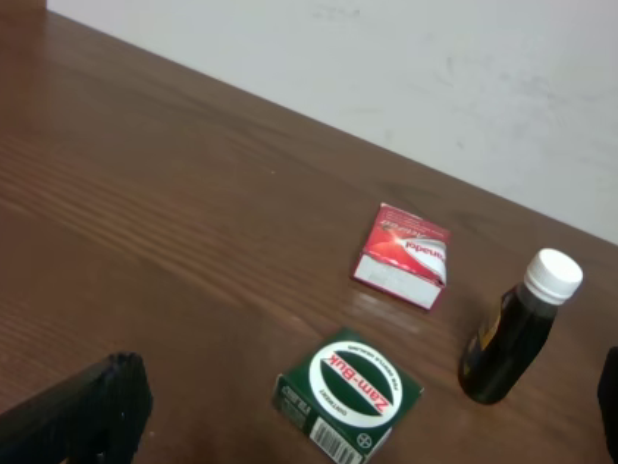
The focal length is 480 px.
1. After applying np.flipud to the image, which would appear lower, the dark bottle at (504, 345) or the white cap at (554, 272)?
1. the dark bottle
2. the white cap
2. the white cap
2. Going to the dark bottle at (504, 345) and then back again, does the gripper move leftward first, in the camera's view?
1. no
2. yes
1. no
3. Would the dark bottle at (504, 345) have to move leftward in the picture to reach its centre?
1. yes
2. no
1. yes
